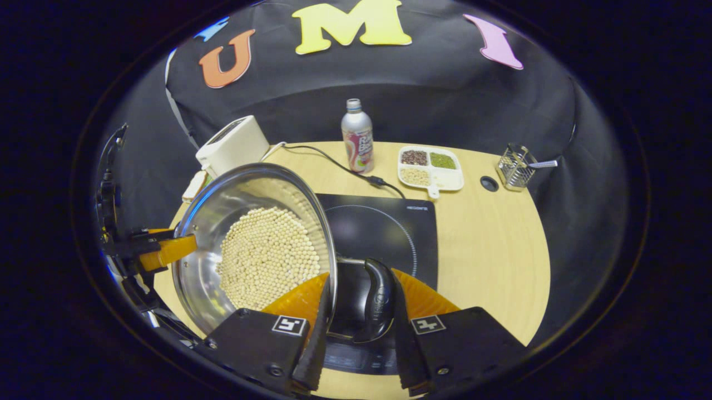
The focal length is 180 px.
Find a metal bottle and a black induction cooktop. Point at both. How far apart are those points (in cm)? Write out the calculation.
Metal bottle: pixel (357, 135), depth ≈ 33.9 cm
Black induction cooktop: pixel (384, 233), depth ≈ 27.4 cm
Gap across the image ≈ 21.3 cm
Depth gap = 33.9 − 27.4 = 6.5 cm
Total distance = √(gap across the image² + depth gap²) = √(21.3² + 6.5²) = 22.3 cm
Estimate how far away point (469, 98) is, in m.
0.382
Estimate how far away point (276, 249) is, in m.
0.205
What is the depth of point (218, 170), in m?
0.389
